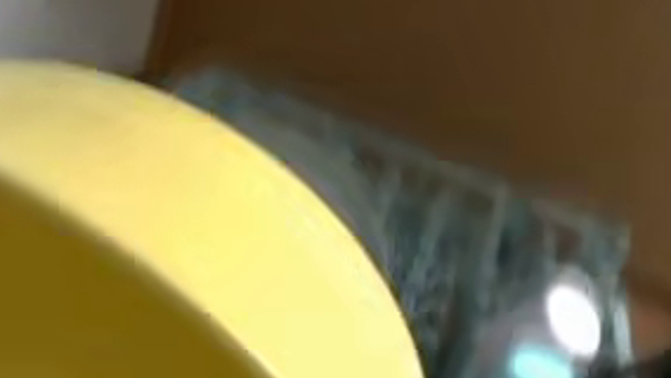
Measured from the camera, pixel <596, 237> is 0.757 meters away.
As the crow flies, pixel <634, 270> to the yellow bowl at <15, 350> is 0.860 meters.
Seen from the camera, of pixel <629, 301> and the yellow bowl at <15, 350> the further one is pixel <629, 301>.
The segment joining pixel <405, 74> and pixel <360, 8> has a length of 0.091 meters.
